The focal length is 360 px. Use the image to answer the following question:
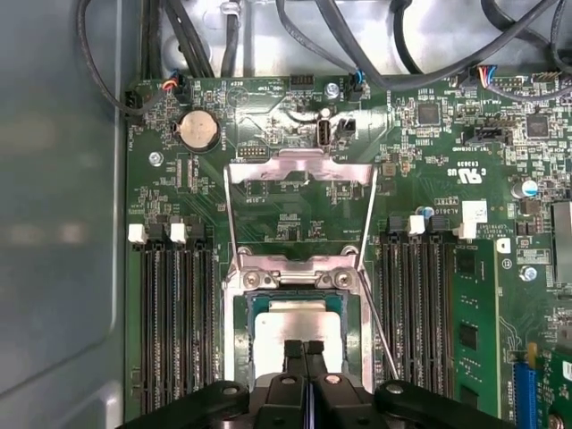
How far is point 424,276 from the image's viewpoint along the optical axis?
0.181 m

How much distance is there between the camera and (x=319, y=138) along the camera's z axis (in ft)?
0.592

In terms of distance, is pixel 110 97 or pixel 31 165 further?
pixel 110 97

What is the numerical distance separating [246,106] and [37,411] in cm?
15.9

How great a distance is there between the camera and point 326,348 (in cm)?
17.2

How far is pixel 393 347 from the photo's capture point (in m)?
0.180

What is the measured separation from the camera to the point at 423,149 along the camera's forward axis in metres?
0.188

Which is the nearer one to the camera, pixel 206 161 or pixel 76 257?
pixel 76 257

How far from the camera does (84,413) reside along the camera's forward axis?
15.3 cm

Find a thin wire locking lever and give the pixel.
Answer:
[380, 332]

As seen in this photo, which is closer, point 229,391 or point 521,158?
point 229,391

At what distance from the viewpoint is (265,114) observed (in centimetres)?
19.0

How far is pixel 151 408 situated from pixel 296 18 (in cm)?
22.8

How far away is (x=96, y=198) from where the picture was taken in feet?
0.543

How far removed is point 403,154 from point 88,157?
15.4cm

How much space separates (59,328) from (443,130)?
0.201 metres

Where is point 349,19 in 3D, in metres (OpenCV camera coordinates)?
(0.038, -0.117, 0.207)

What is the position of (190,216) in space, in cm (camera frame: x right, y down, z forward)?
(-4.9, -0.1, 18.7)

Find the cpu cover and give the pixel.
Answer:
[299,169]
